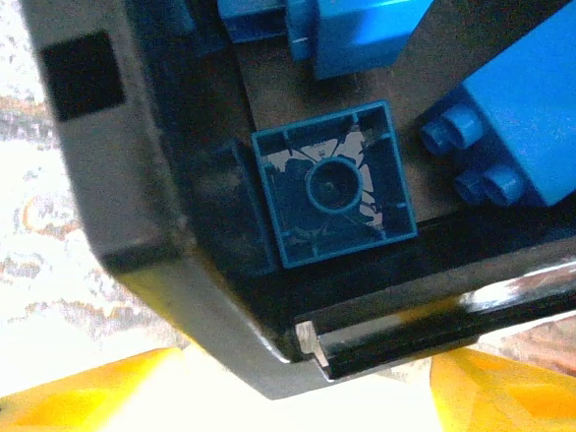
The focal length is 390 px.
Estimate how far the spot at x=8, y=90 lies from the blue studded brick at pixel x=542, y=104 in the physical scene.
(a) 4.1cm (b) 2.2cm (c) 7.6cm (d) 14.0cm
d

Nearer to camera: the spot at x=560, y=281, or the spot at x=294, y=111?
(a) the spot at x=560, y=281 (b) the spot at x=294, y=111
a

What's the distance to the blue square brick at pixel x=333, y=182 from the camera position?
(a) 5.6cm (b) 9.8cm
b

